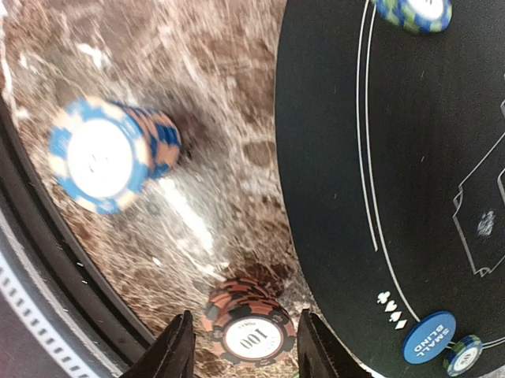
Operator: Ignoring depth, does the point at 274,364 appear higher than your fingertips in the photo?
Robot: no
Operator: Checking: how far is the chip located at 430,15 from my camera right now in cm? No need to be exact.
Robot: 10
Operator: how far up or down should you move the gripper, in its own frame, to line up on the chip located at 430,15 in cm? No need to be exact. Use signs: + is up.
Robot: 13
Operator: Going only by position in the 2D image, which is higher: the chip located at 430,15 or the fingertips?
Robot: the chip located at 430,15
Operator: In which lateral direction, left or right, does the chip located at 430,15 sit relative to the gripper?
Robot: right
